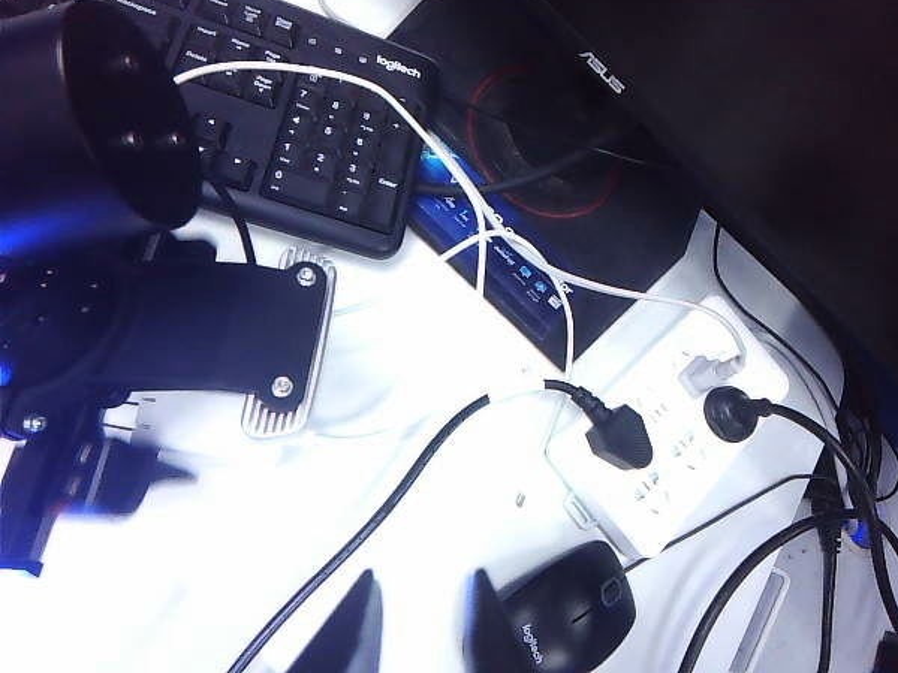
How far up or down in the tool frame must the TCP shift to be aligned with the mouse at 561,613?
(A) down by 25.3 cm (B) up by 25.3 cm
A
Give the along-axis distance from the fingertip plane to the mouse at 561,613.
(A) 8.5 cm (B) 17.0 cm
B
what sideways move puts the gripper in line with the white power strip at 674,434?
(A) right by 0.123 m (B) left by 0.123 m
A
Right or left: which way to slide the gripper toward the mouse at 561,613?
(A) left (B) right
B
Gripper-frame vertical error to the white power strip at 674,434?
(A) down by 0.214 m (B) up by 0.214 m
A
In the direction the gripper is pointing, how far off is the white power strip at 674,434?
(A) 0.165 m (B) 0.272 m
B
